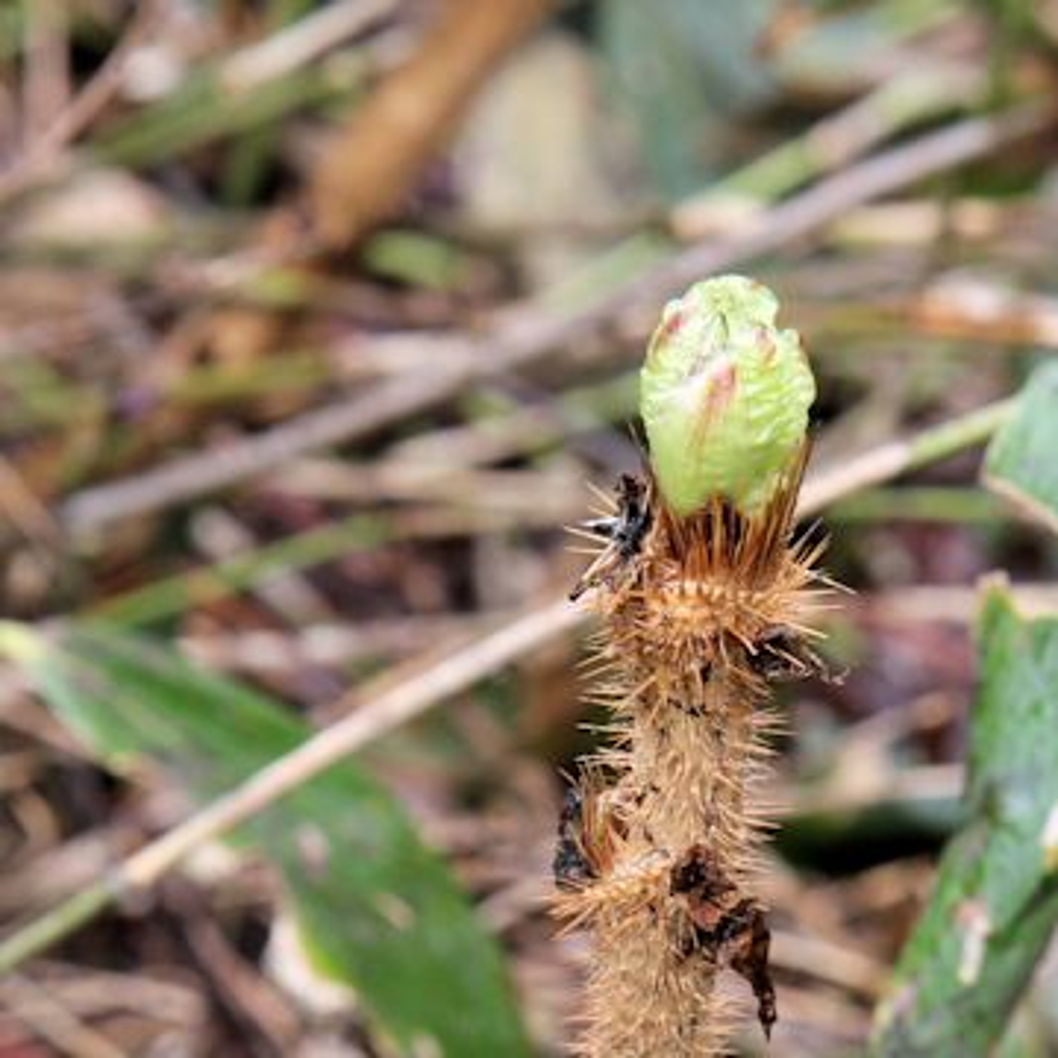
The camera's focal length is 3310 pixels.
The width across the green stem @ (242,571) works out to 0.6 centimetres.
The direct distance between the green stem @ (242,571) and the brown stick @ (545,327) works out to 7.1 centimetres.
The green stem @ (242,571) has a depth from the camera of 60.7 centimetres.
